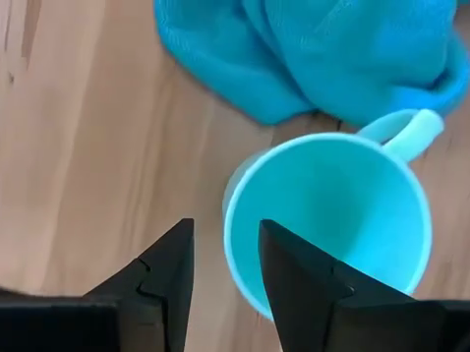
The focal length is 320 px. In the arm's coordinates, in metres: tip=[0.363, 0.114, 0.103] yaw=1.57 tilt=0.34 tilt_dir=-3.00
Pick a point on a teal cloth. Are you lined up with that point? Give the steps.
Teal cloth: pixel (359, 59)
Going straight down, the gripper lands at: (226, 203)
Error right in the image ≈ 0.079 m
Error up in the image ≈ 0.088 m
Image right, in the arm's axes = (cos(yaw), sin(yaw)) = (cos(1.57), sin(1.57)) = (0.001, 1.000)
Image up, in the arm's axes = (-sin(yaw), cos(yaw)) = (-1.000, 0.001)
Move = error right · image right + error up · image up = 0.079 · (0.001, 1.000) + 0.088 · (-1.000, 0.001) = (-0.088, 0.079) m
Goal = tip + move = (0.363, 0.114) + (-0.088, 0.079) = (0.275, 0.193) m
Length of the move = √((-0.088)² + 0.079²) = 0.118 m
Lined up (within 0.02 m)? 0.118 ≥ 0.02, so no
